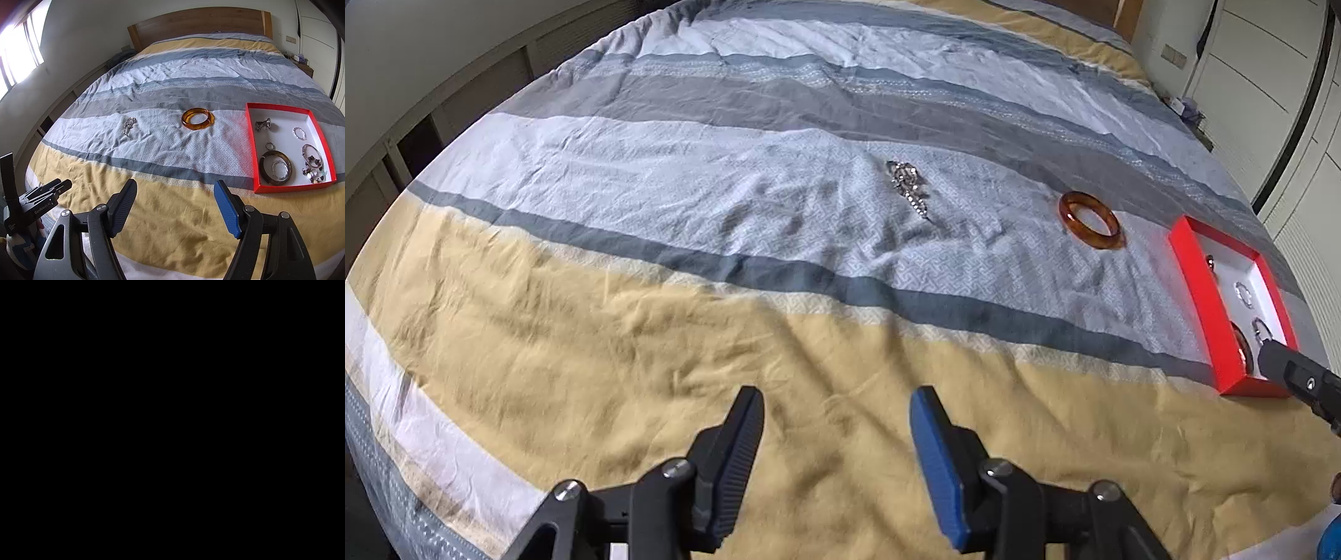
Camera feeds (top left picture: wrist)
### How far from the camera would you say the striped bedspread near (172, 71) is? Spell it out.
sixty-three centimetres

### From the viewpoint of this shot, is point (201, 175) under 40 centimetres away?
yes

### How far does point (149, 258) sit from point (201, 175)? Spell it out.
eighteen centimetres

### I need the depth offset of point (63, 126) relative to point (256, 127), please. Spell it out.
twenty-eight centimetres

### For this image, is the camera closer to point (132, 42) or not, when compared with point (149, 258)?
no

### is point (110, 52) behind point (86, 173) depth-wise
yes

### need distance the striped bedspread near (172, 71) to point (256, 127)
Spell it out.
fifty-five centimetres

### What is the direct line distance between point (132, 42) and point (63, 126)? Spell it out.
one hundred seventy centimetres

